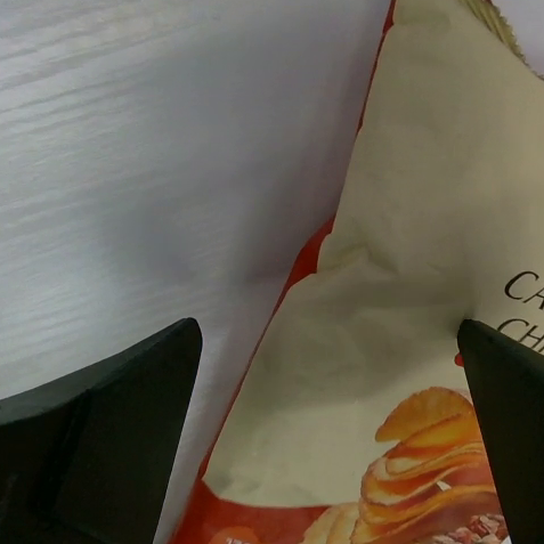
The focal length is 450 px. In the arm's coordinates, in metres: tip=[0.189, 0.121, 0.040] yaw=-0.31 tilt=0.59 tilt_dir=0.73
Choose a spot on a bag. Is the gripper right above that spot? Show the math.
Bag: pixel (527, 206)
Going straight down, the gripper lands at: (332, 332)
Error right in the image ≈ 0.056 m
Error up in the image ≈ 0.043 m
Image right, in the arm's axes = (cos(yaw), sin(yaw)) = (cos(-0.31), sin(-0.31)) = (0.952, -0.305)
Image up, in the arm's axes = (-sin(yaw), cos(yaw)) = (0.305, 0.952)
Move = error right * image right + error up * image up = 0.056 * (0.952, -0.305) + 0.043 * (0.305, 0.952) = (0.066, 0.024) m
Target = tip + move = (0.189, 0.121) + (0.066, 0.024) = (0.255, 0.145) m
Distance to move = sqrt(0.066^2 + 0.024^2) = 0.070 m
Lined up (within 0.02 m)? 0.070 >= 0.02, so no
